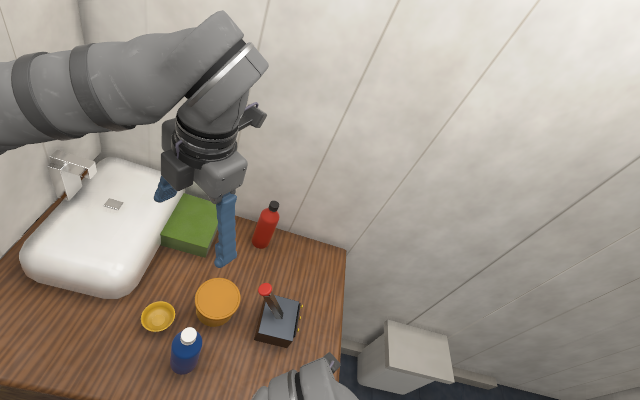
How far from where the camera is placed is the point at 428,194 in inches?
40.19

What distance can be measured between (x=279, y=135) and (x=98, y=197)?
0.542 meters

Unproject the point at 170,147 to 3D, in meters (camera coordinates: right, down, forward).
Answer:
(-0.170, -0.060, 0.373)

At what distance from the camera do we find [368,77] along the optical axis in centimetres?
78.0

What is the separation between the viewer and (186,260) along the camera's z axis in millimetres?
1015

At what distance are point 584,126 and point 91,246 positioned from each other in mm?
1270

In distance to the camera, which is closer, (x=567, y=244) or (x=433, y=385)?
(x=567, y=244)

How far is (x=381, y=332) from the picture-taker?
5.722 feet

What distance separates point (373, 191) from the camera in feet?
3.399

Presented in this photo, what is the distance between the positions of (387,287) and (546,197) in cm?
70.3

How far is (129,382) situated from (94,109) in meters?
0.754

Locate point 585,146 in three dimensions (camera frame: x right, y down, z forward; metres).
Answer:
(0.685, -0.138, 0.848)

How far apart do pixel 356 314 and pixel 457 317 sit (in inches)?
18.64

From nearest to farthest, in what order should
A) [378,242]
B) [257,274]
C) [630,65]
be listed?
1. [630,65]
2. [257,274]
3. [378,242]

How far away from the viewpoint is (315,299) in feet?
3.546

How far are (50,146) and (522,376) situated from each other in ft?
8.204

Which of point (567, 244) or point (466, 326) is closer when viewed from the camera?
point (567, 244)

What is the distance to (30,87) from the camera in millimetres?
269

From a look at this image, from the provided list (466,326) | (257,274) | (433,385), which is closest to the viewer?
(257,274)

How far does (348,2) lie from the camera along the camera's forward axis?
2.210ft

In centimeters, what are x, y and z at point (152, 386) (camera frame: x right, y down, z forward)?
(-39.9, 44.5, 78.3)

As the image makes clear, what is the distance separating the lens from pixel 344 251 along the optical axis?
4.119 ft

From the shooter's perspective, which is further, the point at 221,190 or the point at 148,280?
the point at 148,280
